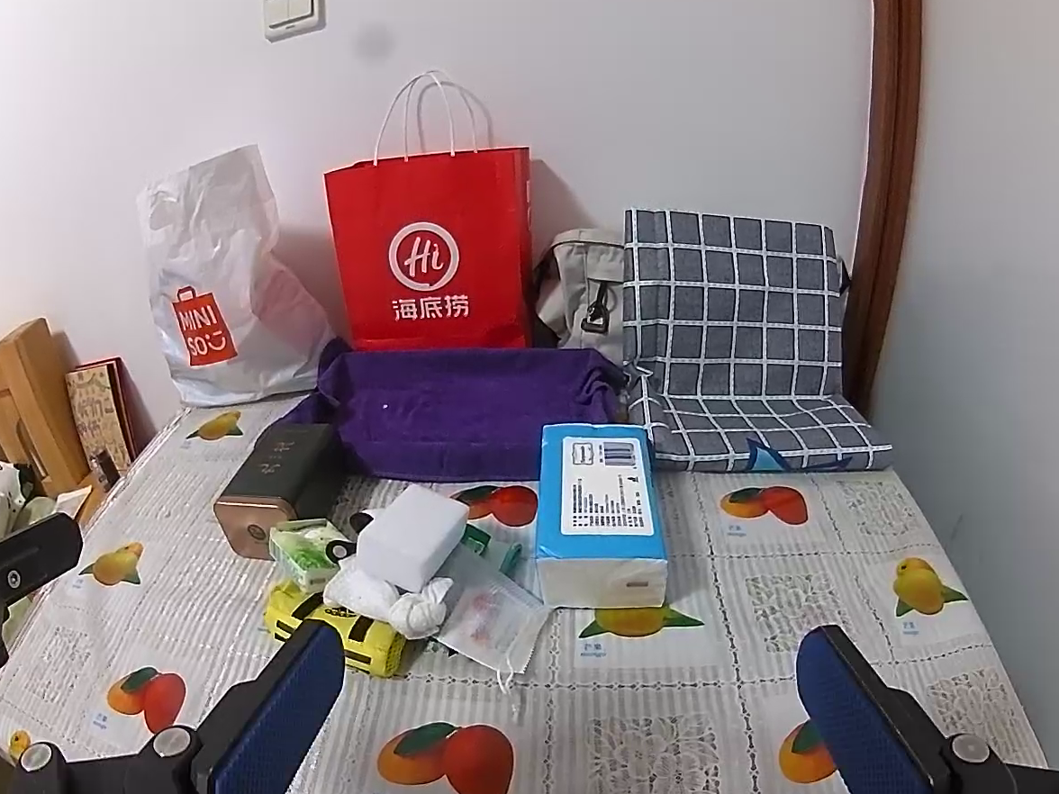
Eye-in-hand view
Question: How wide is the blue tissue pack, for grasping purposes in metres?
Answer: 0.09 m

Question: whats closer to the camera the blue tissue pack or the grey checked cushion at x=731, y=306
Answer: the blue tissue pack

